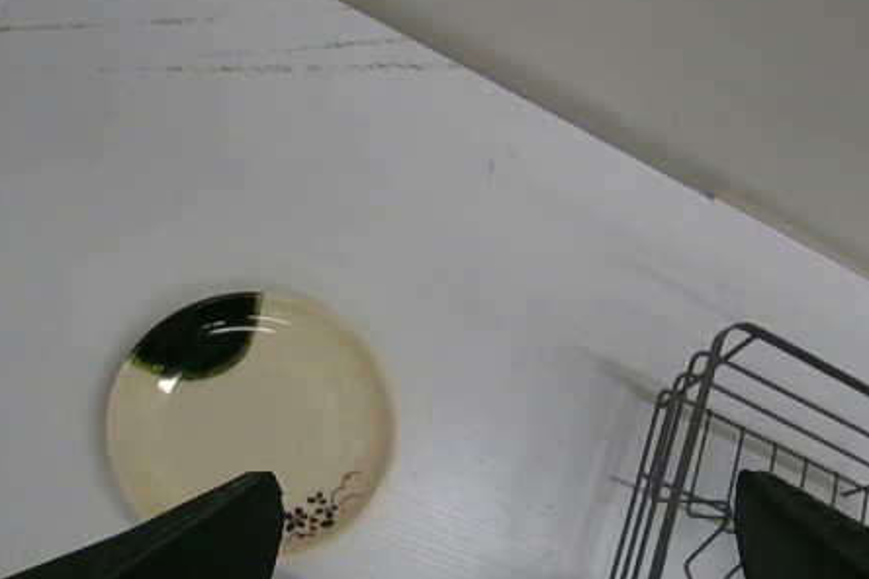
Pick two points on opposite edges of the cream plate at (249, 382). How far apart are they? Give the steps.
True size ≈ 15.1 cm
Edge pixels: (117, 381), (392, 450)
Size in pixels = sqrt((392 - 117)^2 + (450 - 381)^2) = 284 px
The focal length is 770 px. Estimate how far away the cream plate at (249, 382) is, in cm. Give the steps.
Distance from the camera = focal length * true size / size in pixels = 770 * 15.1 / 284 = 40.9 cm
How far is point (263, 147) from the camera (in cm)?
46.4
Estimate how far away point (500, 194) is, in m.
0.52
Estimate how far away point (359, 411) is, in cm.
45.2
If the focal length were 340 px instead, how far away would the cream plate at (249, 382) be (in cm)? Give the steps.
Distance from the camera = focal length * true size / size in pixels = 340 * 15.1 / 284 = 18.1 cm
